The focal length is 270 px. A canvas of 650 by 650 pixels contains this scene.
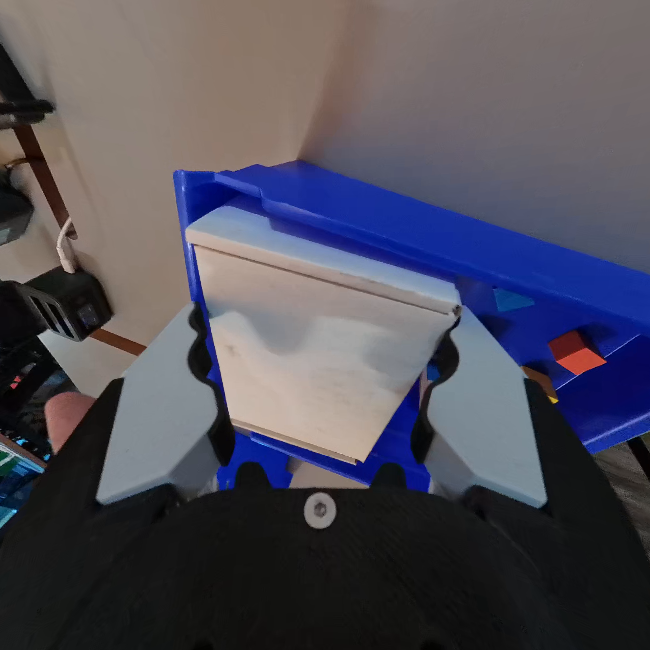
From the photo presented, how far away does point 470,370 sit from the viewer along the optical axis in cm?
8.7

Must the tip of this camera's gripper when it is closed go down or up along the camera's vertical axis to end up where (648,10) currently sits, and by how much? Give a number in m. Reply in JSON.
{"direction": "up", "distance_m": 0.112}

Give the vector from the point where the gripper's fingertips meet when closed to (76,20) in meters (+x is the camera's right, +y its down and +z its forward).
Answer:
(-0.149, -0.168, 0.011)

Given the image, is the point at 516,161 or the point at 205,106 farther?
the point at 205,106

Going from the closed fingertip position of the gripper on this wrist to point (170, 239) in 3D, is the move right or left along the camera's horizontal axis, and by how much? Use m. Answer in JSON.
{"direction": "left", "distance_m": 0.144}

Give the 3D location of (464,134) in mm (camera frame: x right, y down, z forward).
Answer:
(77, -104, 149)

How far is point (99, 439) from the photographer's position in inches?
2.61

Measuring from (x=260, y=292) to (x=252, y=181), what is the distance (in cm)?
4.5

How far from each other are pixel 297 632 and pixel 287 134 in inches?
8.37

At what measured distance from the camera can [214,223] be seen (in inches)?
4.31

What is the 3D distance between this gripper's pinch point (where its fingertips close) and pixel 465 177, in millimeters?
111

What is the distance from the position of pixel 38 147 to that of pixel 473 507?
37.2cm

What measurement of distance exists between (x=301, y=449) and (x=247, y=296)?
0.174 m

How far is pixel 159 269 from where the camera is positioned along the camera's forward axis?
28.3cm

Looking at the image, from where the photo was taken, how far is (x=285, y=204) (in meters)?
0.100

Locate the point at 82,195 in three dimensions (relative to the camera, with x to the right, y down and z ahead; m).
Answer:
(-0.221, -0.118, 0.248)

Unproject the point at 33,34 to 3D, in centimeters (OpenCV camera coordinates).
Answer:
(-18.7, -18.6, 17.5)

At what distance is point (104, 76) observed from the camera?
0.179 meters

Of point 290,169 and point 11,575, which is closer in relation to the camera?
point 11,575

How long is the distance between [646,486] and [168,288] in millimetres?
2242

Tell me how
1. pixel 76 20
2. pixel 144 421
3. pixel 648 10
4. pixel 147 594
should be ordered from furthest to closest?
pixel 76 20, pixel 648 10, pixel 144 421, pixel 147 594

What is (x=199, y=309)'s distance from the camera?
0.396ft

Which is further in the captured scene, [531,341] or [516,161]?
[531,341]

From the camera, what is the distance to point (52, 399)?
0.116 metres

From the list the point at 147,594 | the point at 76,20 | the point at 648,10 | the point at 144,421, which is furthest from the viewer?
the point at 76,20

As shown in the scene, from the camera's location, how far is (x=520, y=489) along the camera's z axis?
0.188 feet

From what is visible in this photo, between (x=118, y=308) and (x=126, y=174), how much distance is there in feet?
0.632
